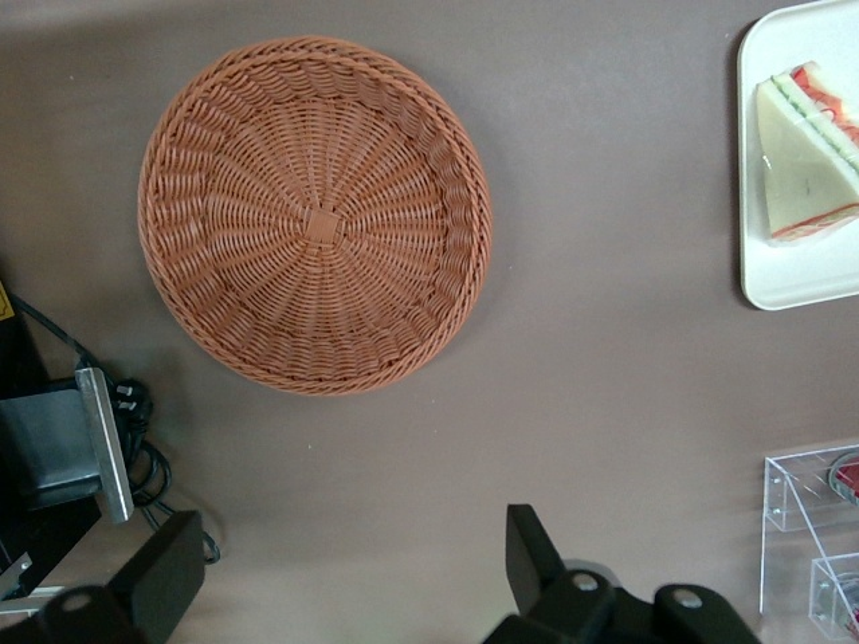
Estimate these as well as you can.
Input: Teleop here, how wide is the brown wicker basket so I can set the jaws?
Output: I'd say 11.3 inches.
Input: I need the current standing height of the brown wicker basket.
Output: It's 2.3 inches tall.
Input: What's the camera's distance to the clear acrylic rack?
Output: 24.6 inches from the camera.
